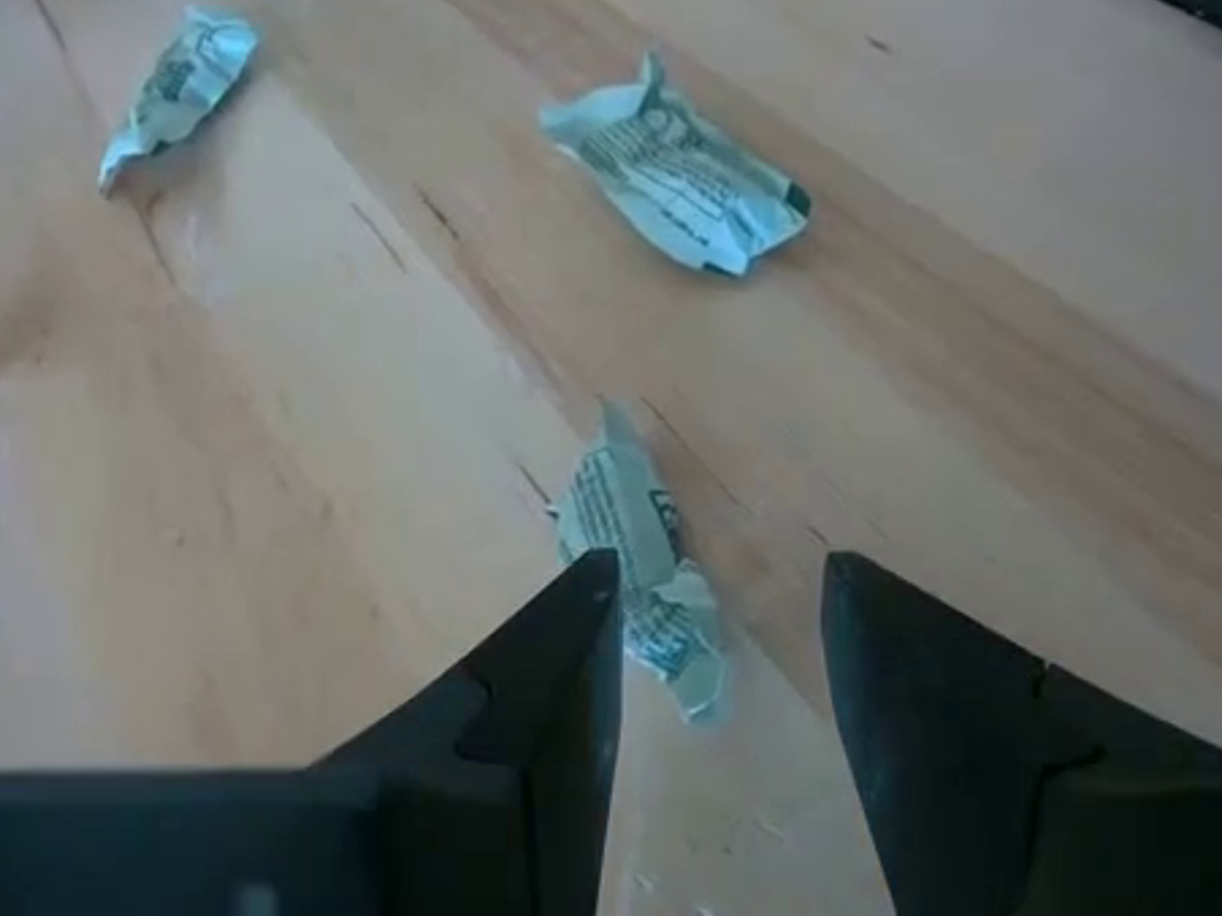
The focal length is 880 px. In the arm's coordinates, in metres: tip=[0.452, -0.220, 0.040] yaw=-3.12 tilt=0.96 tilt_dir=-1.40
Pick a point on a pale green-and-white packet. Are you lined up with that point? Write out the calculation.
Pale green-and-white packet: at (705, 199)
Spot straight below the gripper: (747, 653)
Gap right in the image ≈ 0.001 m
Gap up in the image ≈ 0.077 m
Image right, in the arm's axes = (cos(yaw), sin(yaw)) = (cos(-3.12), sin(-3.12)) = (-1.000, -0.022)
Image up, in the arm's axes = (-sin(yaw), cos(yaw)) = (0.022, -1.000)
Move = gap right × image right + gap up × image up = 0.001 × (-1.000, -0.022) + 0.077 × (0.022, -1.000) = (0.001, -0.077) m
New position = tip + move = (0.452, -0.220) + (0.001, -0.077) = (0.453, -0.297) m
Distance to move = √(0.001² + (-0.077)²) = 0.077 m
Lined up (within 0.02 m)? 0.077 ≥ 0.02, so no
